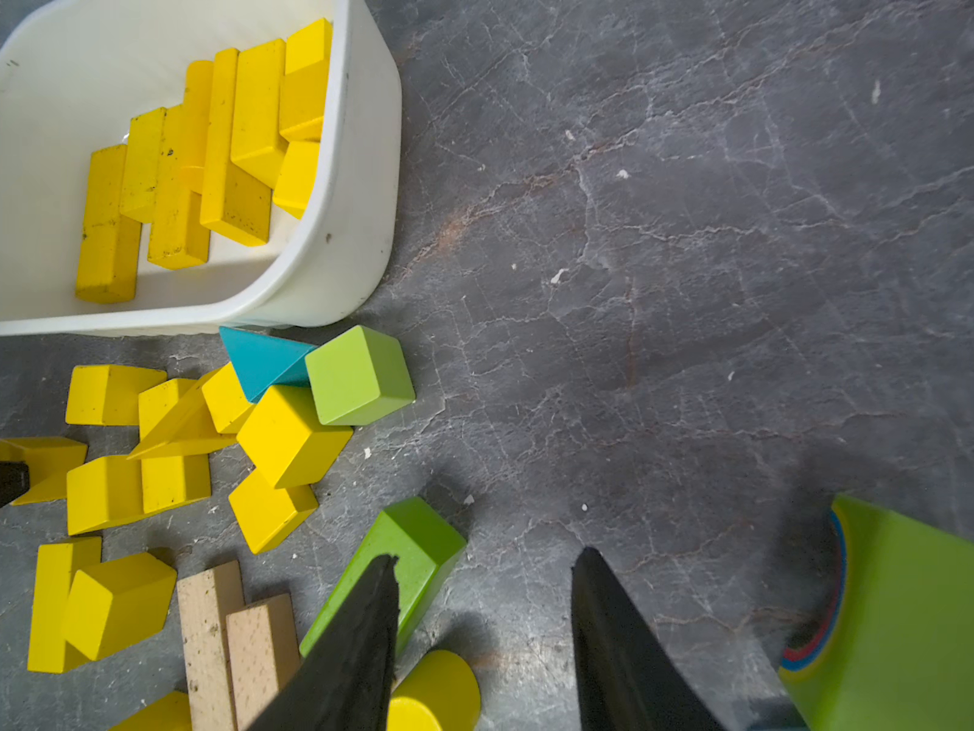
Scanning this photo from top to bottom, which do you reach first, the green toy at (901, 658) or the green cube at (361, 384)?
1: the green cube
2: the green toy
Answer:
1
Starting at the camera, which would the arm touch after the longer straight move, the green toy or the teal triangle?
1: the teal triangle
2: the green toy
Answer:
1
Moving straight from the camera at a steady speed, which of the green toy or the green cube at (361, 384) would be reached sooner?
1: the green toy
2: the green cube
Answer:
1
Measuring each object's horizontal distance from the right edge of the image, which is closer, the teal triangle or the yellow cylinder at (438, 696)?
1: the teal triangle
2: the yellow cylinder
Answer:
2
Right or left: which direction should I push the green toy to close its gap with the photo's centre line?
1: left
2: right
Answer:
1
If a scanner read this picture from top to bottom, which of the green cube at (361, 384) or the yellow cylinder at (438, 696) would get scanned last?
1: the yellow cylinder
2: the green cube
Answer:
1
